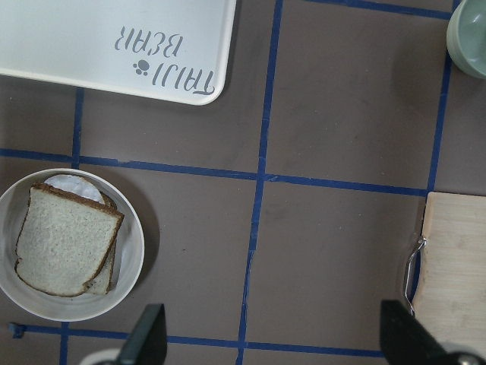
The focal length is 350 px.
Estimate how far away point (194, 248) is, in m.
0.476
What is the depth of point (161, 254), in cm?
47.6
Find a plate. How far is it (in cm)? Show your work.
Pixel: (86, 306)
Endpoints: (72, 169), (72, 321)
Apparent span = 321 - 169 = 152 px
Actual span ~ 19.8 cm
Distance from the camera = focal length * actual span / apparent span = 350 * 19.8 / 152 = 45.6 cm
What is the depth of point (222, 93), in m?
0.458
